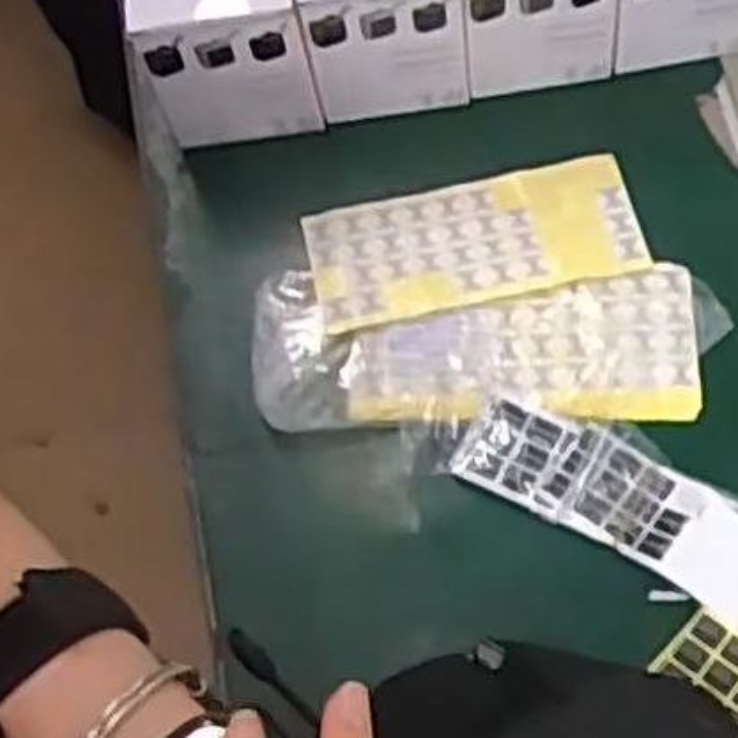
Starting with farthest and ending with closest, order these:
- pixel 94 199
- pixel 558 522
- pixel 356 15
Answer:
pixel 94 199
pixel 356 15
pixel 558 522

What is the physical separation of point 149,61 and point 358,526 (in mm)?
315

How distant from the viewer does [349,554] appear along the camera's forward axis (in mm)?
731

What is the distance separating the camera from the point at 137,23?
75.8cm

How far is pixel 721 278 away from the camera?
2.524 feet

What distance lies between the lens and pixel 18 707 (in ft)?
1.14

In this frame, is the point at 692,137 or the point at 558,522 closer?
the point at 558,522

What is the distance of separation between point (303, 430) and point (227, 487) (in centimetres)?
5.7

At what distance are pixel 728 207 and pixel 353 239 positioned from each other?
25.4 centimetres

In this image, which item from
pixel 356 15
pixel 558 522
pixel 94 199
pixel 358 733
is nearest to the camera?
pixel 358 733

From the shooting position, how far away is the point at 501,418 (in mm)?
727

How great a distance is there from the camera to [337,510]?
733mm

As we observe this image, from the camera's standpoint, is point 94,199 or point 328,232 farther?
point 94,199

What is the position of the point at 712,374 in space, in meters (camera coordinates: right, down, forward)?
(0.217, 0.003, 0.739)

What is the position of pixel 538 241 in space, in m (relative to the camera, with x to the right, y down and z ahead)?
(0.112, -0.083, 0.786)

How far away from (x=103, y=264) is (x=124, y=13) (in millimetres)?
1198

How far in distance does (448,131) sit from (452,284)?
129 millimetres

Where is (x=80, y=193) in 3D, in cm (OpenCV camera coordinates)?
(-42.4, -25.9, 192.5)

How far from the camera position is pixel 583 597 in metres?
0.69

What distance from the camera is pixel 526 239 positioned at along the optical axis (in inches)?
31.12

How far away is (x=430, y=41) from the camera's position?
31.39 inches

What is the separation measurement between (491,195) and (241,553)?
0.29 meters
